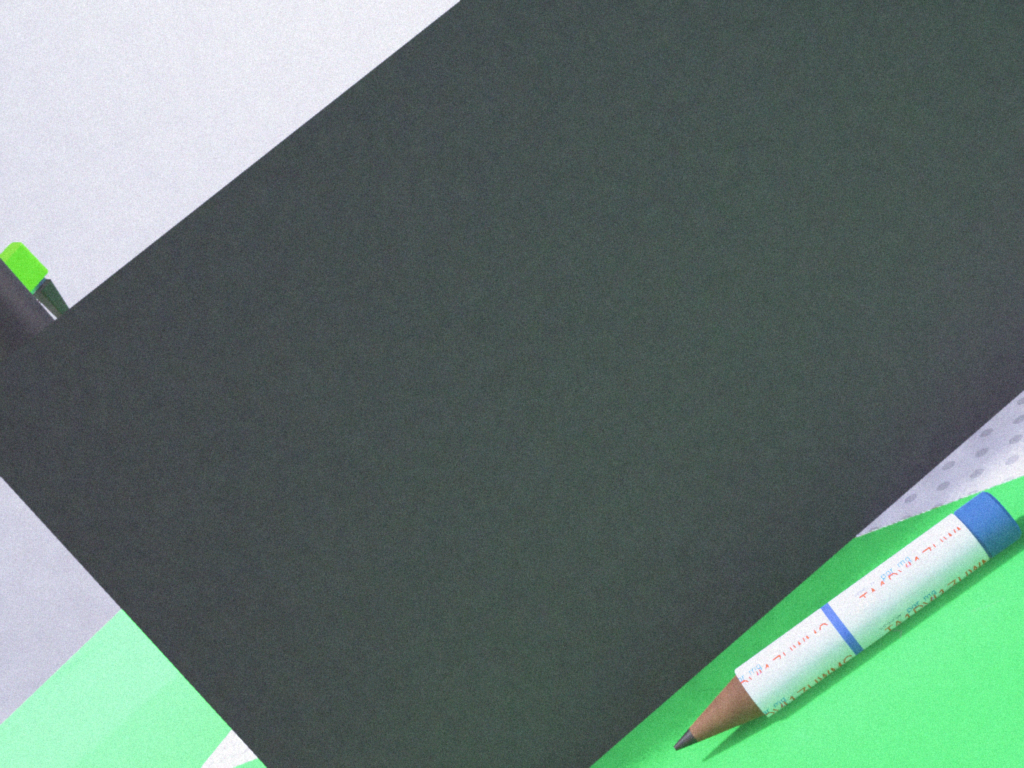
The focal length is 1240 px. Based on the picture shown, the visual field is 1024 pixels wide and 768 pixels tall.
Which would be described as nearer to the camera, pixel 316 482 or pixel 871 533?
pixel 316 482

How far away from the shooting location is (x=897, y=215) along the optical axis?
1.366 ft

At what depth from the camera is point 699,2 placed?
398 millimetres

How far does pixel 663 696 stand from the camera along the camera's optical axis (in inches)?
16.37

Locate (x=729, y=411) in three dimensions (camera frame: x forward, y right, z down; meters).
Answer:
(0.411, 0.072, 0.009)

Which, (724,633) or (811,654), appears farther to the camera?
(724,633)

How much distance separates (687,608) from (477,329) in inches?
4.62

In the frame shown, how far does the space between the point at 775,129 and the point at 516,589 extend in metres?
0.172

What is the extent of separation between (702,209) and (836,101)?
0.190 feet

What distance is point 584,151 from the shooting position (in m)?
0.395

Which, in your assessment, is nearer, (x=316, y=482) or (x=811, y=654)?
(x=811, y=654)

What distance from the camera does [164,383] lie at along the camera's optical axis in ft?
1.239

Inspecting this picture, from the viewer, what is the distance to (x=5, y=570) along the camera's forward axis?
4426 mm

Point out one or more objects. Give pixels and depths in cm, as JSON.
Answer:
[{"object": "marker", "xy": [859, 616], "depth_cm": 35.6}]

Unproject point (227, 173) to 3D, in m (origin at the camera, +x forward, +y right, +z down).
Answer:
(3.429, -0.785, -0.581)

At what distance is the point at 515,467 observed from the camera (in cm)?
40.0

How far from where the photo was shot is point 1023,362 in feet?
1.409

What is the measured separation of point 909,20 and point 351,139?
0.189 metres
